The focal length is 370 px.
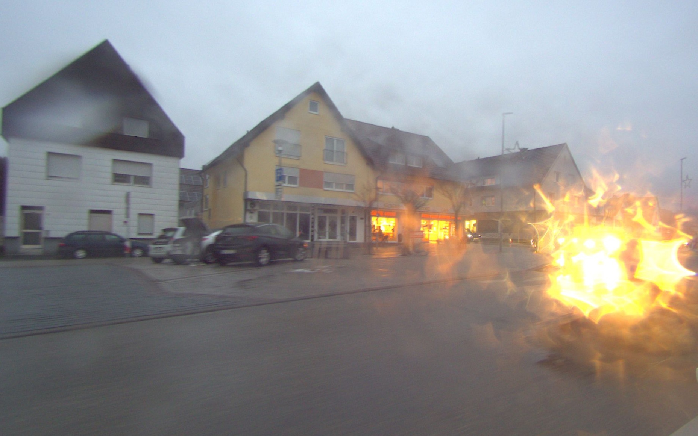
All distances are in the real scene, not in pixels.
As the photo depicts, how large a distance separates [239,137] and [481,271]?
25.7 m

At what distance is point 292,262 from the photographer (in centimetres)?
1244

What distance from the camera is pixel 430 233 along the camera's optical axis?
131 feet

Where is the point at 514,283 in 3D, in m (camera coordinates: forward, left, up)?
(8.89, -4.01, -1.53)

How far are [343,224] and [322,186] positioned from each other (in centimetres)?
371

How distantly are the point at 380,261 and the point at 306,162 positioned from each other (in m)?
17.3

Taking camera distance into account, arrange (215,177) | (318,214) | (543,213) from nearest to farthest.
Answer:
1. (318,214)
2. (215,177)
3. (543,213)

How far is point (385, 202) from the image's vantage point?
31.8m

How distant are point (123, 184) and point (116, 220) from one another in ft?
7.33

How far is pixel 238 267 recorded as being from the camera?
429 inches

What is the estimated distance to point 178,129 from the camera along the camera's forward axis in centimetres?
2536

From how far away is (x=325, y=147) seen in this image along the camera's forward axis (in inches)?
1207

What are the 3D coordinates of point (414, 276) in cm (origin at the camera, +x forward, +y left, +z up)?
(967, -172, -148)

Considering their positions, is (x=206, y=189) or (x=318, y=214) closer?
(x=318, y=214)

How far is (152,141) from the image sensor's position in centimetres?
2446

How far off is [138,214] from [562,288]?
24529 millimetres

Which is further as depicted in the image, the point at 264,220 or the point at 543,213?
the point at 543,213

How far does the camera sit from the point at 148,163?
80.8 ft

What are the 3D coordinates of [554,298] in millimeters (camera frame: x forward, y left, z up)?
(7336, -4127, -1558)

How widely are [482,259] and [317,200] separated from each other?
16270 mm

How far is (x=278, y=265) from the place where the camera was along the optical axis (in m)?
11.7

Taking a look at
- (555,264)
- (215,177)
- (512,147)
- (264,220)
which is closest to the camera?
(555,264)

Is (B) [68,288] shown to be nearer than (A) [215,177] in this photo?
Yes
